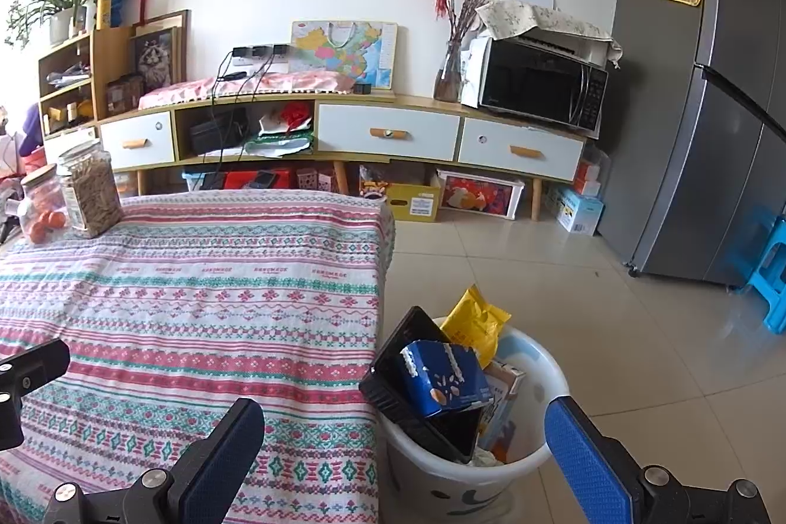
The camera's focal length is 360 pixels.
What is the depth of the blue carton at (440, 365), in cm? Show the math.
True span ≈ 6.1 cm
Opposite edges: (433, 340), (455, 412)
Span in the image = √((455 - 433)² + (412 - 340)²) = 75 px
Distance = focal length · true span / span in the image = 360 · 6.1 / 75 = 29.3 cm
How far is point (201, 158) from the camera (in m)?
1.079
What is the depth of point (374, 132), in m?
1.105
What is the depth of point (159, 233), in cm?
44.5
